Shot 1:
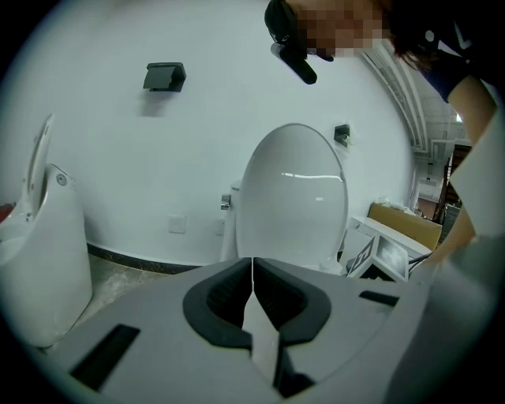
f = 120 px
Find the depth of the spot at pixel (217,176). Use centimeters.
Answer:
57.0
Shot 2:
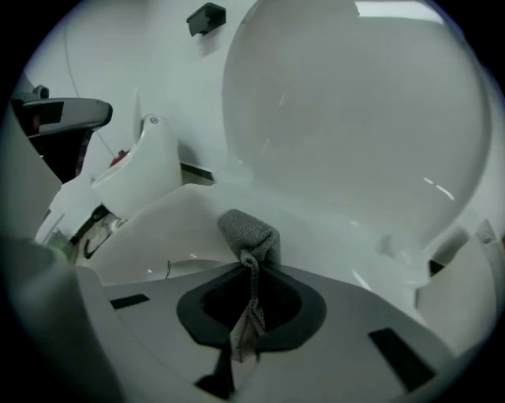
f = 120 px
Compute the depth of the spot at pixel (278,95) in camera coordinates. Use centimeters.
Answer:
13.4
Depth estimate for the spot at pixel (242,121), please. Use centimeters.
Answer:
17.4
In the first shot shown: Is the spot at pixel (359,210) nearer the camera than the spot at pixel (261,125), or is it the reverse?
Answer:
spot at pixel (261,125)
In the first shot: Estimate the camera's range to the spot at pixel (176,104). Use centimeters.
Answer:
43.6
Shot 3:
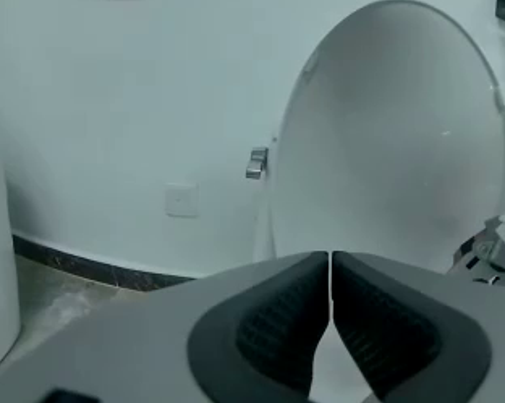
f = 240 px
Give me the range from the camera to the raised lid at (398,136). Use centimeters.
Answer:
27.4
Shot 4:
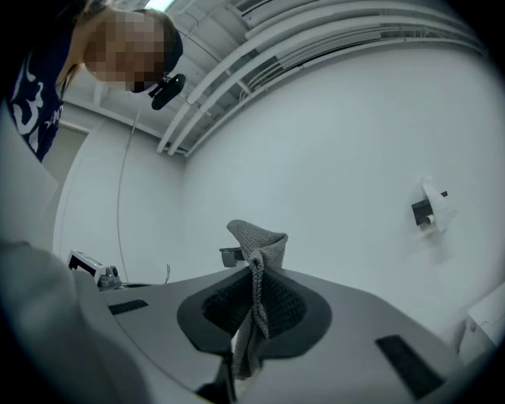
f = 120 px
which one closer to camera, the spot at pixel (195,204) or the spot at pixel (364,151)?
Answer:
spot at pixel (364,151)
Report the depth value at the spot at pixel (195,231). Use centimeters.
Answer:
138.3
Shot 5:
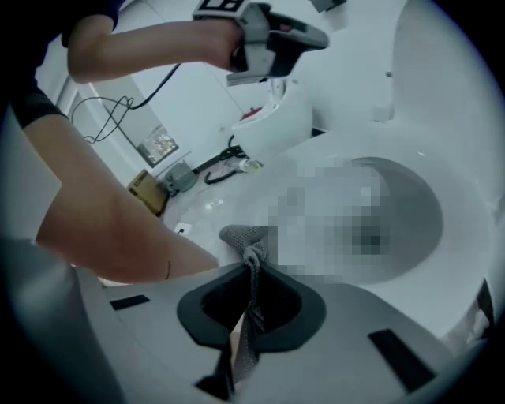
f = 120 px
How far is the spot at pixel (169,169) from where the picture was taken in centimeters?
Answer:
146.7
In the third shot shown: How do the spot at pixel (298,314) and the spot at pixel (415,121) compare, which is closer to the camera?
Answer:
spot at pixel (298,314)
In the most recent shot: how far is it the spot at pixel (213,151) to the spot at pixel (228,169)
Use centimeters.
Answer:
48.3
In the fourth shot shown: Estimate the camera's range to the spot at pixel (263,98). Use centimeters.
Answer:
114.6
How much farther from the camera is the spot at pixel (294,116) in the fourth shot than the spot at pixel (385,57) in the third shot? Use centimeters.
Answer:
62.1
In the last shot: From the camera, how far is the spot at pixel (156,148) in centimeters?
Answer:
148.0
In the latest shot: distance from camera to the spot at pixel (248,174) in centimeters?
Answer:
113.2
